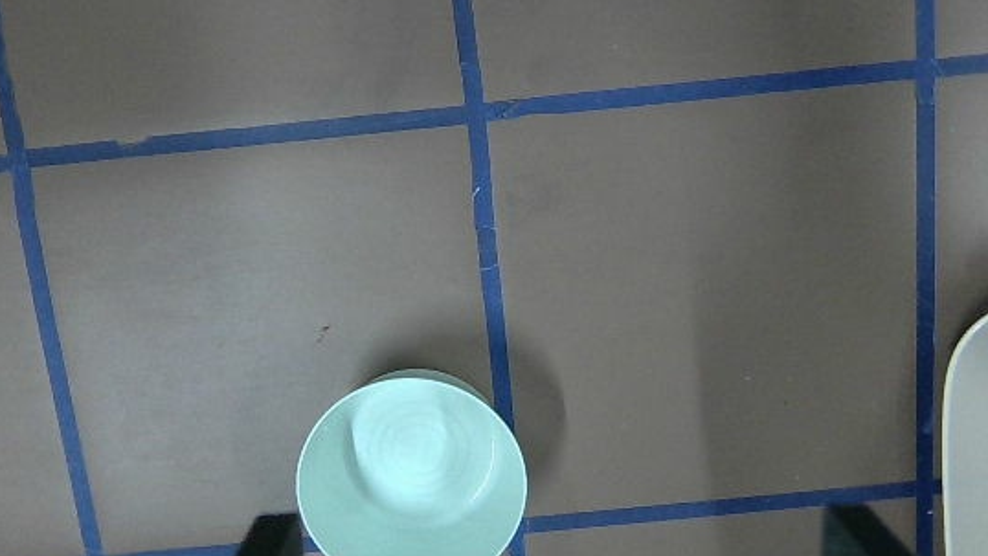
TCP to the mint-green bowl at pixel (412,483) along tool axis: 0.311 m
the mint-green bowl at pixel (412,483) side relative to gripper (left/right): left
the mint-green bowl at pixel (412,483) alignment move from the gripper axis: 0.059 m left / 0.126 m down
